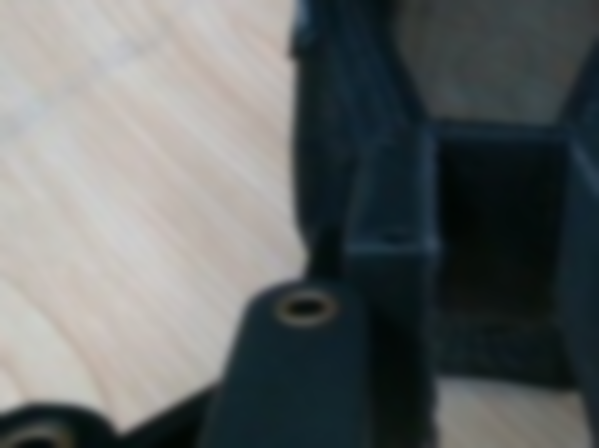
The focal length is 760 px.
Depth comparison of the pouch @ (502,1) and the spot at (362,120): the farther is the pouch @ (502,1).
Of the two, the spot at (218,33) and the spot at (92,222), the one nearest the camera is the spot at (92,222).
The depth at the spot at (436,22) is 9.0 inches.
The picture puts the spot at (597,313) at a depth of 3.1 inches.
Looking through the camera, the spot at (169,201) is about 8.3 inches away.
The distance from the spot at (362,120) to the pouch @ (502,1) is 5.7 inches.
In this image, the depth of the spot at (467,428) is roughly 6.3 inches.
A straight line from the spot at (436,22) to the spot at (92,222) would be 4.5 inches long.
